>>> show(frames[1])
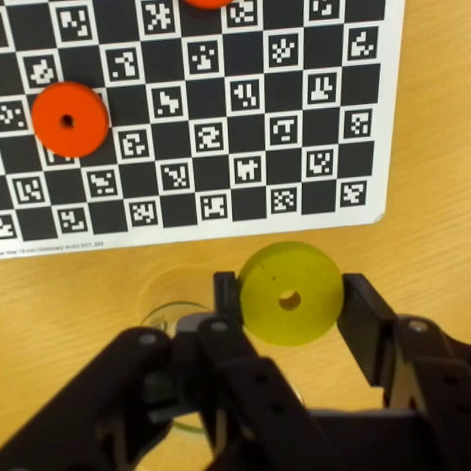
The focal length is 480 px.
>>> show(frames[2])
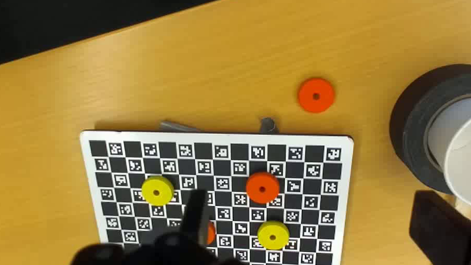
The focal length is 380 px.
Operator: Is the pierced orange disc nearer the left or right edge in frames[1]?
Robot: Left.
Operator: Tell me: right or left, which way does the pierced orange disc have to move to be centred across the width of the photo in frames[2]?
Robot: Left.
